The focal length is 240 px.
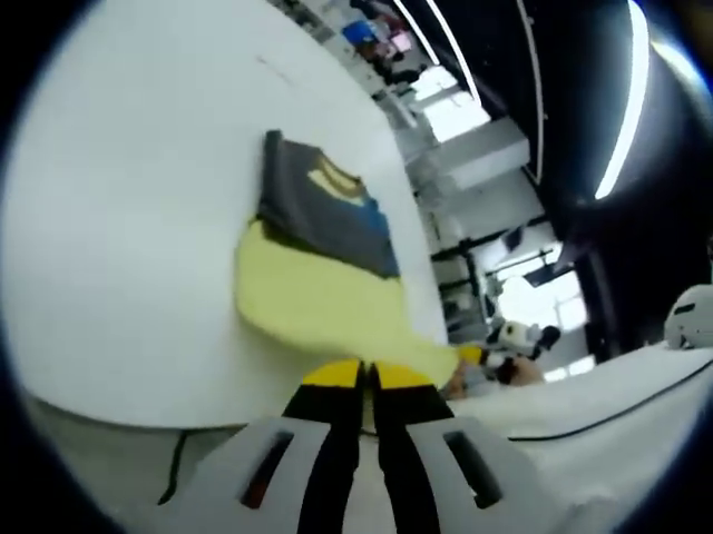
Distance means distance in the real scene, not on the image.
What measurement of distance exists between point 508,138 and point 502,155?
0.36 metres

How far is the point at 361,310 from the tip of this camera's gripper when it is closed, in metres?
0.23

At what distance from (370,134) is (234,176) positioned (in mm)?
653

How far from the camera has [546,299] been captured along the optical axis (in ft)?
11.41

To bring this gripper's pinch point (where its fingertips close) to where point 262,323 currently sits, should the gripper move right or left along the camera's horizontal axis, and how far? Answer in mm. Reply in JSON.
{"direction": "left", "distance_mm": 95}

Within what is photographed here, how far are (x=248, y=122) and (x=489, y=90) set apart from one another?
569.9 centimetres

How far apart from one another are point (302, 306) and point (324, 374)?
0.16 m

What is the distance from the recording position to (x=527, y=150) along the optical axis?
334.0cm

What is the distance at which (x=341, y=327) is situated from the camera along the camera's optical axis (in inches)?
11.66

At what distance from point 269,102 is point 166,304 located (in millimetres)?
352

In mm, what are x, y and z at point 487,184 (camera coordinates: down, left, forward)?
(-1670, -2645, 4484)

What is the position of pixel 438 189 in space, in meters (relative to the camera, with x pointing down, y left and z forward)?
(-1.123, -1.143, 3.502)

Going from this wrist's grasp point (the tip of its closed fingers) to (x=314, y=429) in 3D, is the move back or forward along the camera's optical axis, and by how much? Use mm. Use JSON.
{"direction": "back", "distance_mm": 70}

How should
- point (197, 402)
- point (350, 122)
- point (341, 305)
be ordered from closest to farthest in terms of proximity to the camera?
point (197, 402), point (341, 305), point (350, 122)

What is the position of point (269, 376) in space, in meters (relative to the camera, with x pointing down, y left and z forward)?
(0.107, 0.089, 0.186)

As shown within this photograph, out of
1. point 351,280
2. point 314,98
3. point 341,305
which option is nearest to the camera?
point 341,305

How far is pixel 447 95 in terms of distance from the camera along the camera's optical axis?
508.7 centimetres

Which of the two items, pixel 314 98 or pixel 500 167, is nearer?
pixel 314 98

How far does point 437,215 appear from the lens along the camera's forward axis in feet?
16.51

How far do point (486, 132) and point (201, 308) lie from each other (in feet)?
16.07

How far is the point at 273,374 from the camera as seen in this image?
19.2cm

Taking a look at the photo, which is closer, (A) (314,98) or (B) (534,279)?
(A) (314,98)

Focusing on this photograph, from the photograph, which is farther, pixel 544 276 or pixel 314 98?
pixel 544 276

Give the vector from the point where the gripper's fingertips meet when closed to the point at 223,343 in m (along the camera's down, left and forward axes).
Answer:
(0.018, 0.115, 0.037)

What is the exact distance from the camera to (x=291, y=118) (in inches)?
14.01

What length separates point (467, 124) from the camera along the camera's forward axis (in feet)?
15.44

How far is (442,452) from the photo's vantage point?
0.04 m
